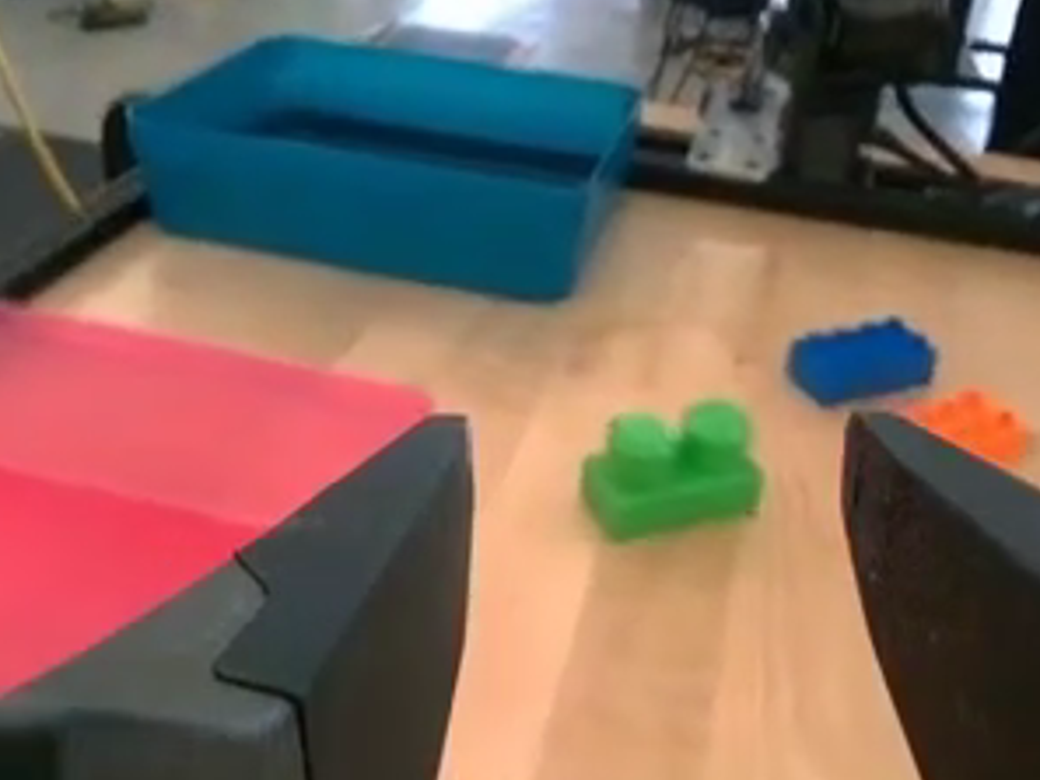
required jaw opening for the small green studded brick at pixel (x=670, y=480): 4.2 cm.
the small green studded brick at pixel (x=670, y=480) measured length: 6.3 cm.
